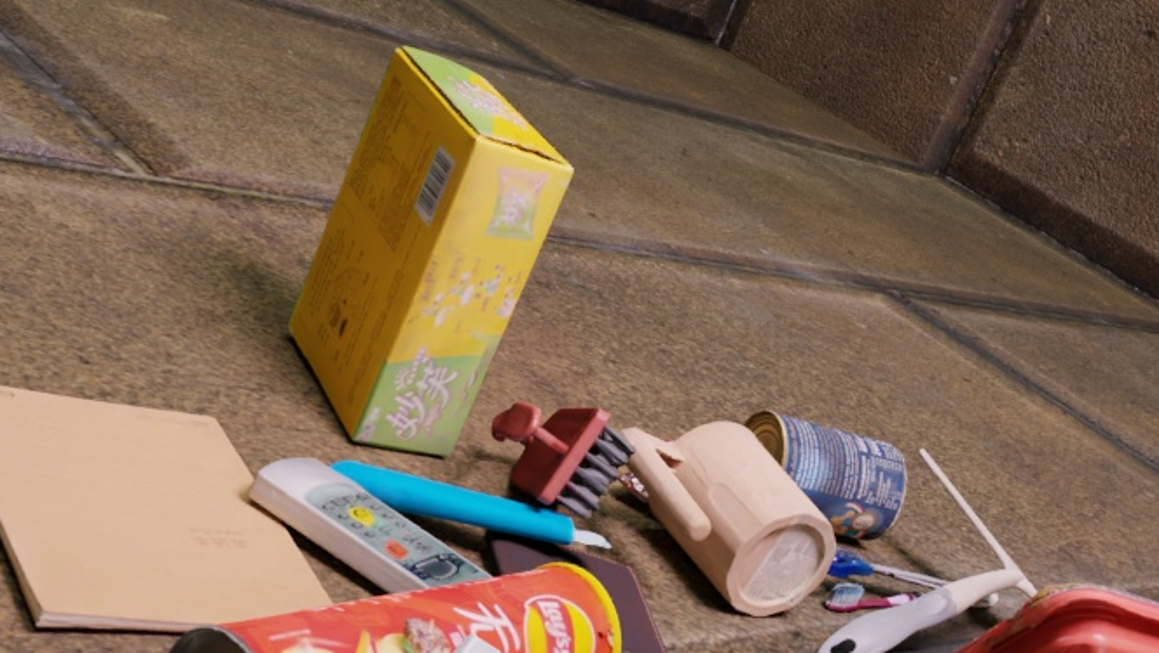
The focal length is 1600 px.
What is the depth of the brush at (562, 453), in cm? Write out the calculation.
Opposite edges: (494, 438), (623, 438)
Actual size across the view ~ 7.8 cm
Apparent size = 623 - 494 = 129 px
Distance from the camera = focal length * actual size / apparent size = 1600 * 7.8 / 129 = 96.7 cm
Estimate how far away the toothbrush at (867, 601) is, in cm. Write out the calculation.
Opposite edges: (825, 600), (994, 600)
Actual size across the view ~ 11.7 cm
Apparent size = 994 - 825 = 169 px
Distance from the camera = focal length * actual size / apparent size = 1600 * 11.7 / 169 = 110.8 cm
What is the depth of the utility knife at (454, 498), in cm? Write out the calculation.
Opposite edges: (341, 475), (608, 543)
Actual size across the view ~ 15.6 cm
Apparent size = sqrt((608 - 341)**2 + (543 - 475)**2) = 276 px
Distance from the camera = focal length * actual size / apparent size = 1600 * 15.6 / 276 = 90.4 cm
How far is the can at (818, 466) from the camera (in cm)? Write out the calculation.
Opposite edges: (768, 410), (874, 538)
Actual size across the view ~ 12.0 cm
Apparent size = sqrt((874 - 768)**2 + (538 - 410)**2) = 166 px
Distance from the camera = focal length * actual size / apparent size = 1600 * 12.0 / 166 = 115.7 cm
